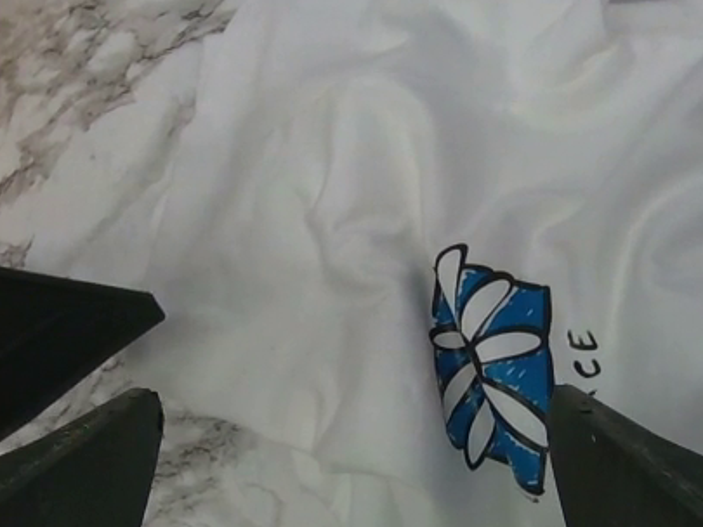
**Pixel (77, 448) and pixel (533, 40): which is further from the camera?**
Pixel (533, 40).

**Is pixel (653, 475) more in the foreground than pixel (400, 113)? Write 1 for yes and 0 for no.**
1

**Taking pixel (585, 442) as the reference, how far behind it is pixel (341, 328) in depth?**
15.3 cm.

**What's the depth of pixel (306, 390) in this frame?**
27.5 cm.

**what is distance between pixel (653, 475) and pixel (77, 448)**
8.7 cm.

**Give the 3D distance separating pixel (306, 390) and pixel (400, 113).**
11.6 cm.

